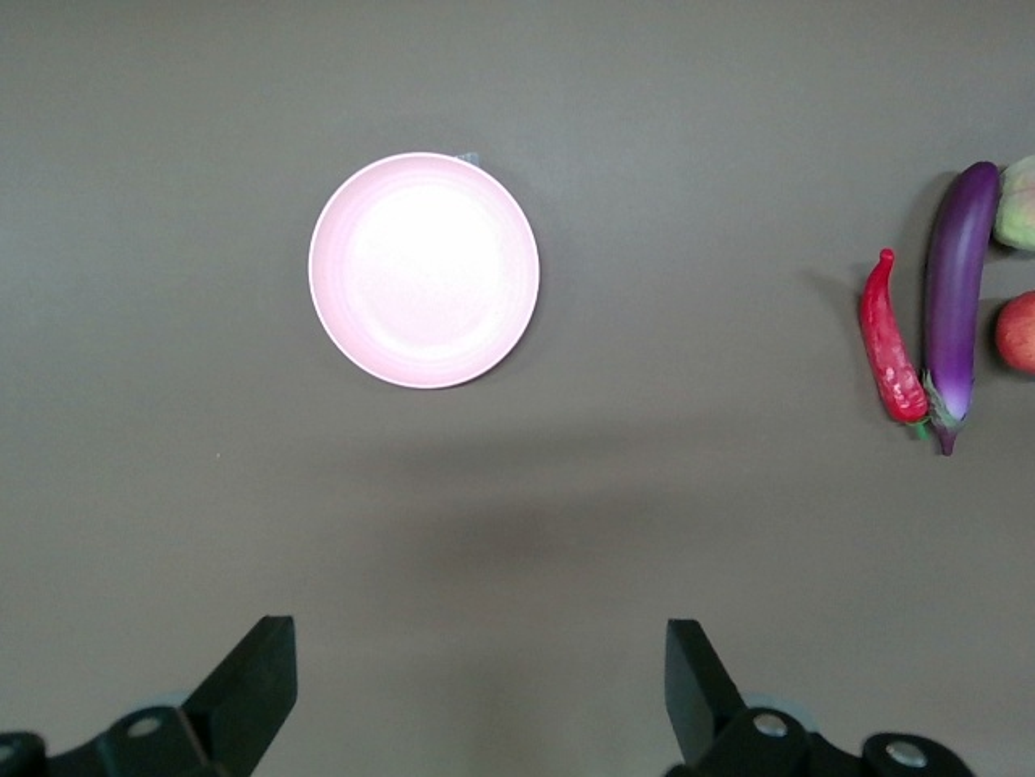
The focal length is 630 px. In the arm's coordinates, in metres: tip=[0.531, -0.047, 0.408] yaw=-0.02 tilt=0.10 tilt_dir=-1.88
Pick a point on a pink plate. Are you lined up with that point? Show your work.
Pink plate: pixel (422, 251)
Where the gripper would land: (524, 379)
Offset right in the image ≈ -0.087 m
Offset up in the image ≈ 0.115 m
Image right, in the arm's axes = (cos(yaw), sin(yaw)) = (cos(-0.02), sin(-0.02)) = (1.000, -0.020)
Image up, in the arm's axes = (-sin(yaw), cos(yaw)) = (0.020, 1.000)
Move = offset right × image right + offset up × image up = -0.087 × (1.000, -0.020) + 0.115 × (0.020, 1.000) = (-0.085, 0.117) m
Target = tip + move = (0.531, -0.047) + (-0.085, 0.117) = (0.446, 0.070) m
Distance to move = √((-0.085)² + 0.117²) = 0.145 m
Lined up (within 0.02 m)? 0.145 ≥ 0.02, so no
